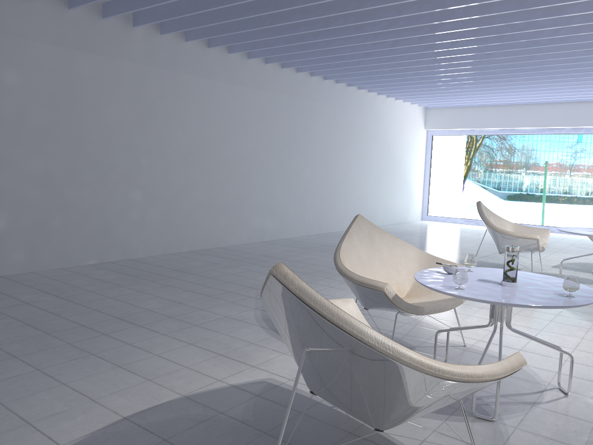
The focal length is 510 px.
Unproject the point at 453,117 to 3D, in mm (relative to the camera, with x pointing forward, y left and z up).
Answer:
(10824, -3302, 2215)

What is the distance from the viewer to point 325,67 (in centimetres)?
727

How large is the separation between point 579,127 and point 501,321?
8.51 meters

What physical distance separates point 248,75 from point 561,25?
3.70 m

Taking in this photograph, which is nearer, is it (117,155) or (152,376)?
(152,376)

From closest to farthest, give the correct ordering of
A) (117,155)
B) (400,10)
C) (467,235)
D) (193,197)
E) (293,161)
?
(400,10) < (117,155) < (193,197) < (293,161) < (467,235)

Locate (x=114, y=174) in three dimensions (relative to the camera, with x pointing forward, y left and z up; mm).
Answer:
(5369, 1904, 506)

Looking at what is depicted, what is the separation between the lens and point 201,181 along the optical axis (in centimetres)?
633

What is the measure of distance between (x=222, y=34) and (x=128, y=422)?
4498 millimetres

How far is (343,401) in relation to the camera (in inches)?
66.7

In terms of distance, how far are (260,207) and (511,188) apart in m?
7.22

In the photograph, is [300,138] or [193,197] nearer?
[193,197]

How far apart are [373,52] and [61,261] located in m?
4.33

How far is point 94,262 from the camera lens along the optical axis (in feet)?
17.3

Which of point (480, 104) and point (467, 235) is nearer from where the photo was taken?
point (467, 235)

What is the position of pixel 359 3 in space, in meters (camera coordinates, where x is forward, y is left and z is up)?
(4.50, -0.56, 1.92)

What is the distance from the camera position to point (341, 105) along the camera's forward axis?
8600mm

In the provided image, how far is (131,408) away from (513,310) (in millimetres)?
3030

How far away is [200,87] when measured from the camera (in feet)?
20.2

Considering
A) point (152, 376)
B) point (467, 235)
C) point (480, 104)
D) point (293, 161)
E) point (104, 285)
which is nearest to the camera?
point (152, 376)

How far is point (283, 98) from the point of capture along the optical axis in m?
7.40

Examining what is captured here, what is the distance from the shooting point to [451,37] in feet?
17.8

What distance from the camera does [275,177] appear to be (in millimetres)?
7431
